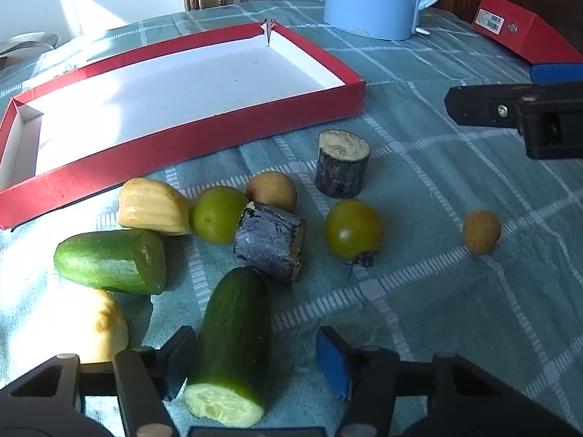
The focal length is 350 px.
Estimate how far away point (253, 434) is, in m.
0.060
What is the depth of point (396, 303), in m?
0.178
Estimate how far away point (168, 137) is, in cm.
22.2
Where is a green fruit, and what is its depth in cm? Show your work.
Location: (217, 208)
Edge pixels: (206, 241), (227, 186)
Size in the image = √((227 - 206)² + (241 - 186)²) = 59 px
Actual size ≈ 3.2 cm
Distance = focal length · actual size / size in the image = 350 · 3.2 / 59 = 19.0 cm
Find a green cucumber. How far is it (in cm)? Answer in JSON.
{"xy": [225, 389], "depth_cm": 12.1}
